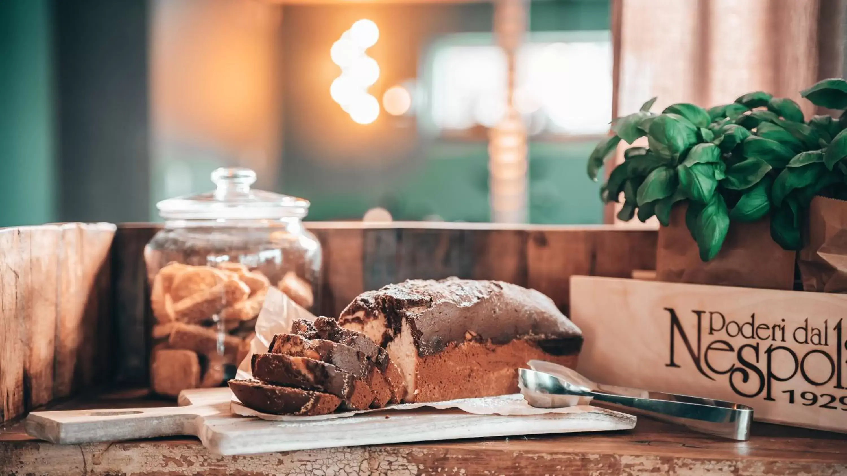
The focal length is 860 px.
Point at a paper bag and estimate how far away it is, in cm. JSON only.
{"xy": [732, 257], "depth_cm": 70.6}
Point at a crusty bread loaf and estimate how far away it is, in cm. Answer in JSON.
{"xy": [463, 334], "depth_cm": 69.7}
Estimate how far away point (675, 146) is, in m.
0.680
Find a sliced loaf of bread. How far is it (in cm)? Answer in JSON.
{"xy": [312, 378], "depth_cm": 61.3}
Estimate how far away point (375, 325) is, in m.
0.683
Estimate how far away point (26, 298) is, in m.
0.698
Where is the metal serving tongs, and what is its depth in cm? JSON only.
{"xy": [625, 399], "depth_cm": 66.7}
